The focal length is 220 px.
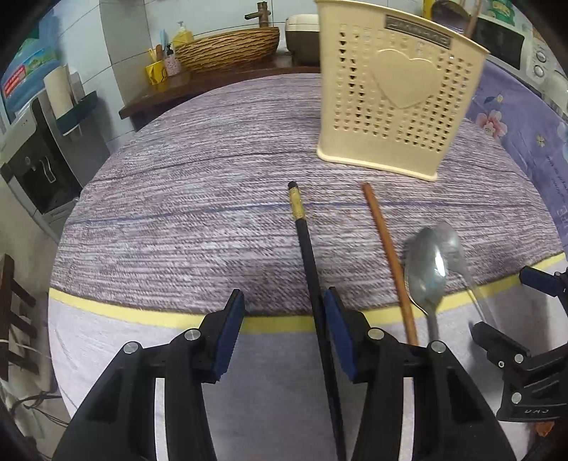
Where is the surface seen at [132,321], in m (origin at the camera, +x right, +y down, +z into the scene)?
(-0.108, 0.059, 0.119)

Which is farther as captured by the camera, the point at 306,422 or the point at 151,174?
the point at 151,174

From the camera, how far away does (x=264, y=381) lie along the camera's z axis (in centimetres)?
10.1

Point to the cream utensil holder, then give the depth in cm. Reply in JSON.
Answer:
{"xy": [398, 106], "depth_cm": 13.6}

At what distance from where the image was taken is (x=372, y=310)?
12.0 cm

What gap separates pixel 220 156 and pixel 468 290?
26.3 centimetres

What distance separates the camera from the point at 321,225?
6.22 inches

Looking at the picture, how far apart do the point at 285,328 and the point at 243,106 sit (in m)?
0.33

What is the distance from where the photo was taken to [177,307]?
12.6 centimetres

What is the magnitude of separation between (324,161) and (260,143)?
7.6 centimetres

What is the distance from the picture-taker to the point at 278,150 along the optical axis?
0.707 ft

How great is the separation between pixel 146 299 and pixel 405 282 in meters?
0.18

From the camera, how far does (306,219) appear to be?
162mm

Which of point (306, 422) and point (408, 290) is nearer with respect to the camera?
point (306, 422)

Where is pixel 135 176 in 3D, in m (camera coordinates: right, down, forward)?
(-0.183, -0.076, 0.214)

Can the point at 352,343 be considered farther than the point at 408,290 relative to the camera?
No

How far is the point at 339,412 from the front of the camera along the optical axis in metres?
0.09

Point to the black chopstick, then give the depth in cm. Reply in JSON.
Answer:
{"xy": [310, 259], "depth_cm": 13.9}

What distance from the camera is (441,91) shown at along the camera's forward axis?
4.34 inches
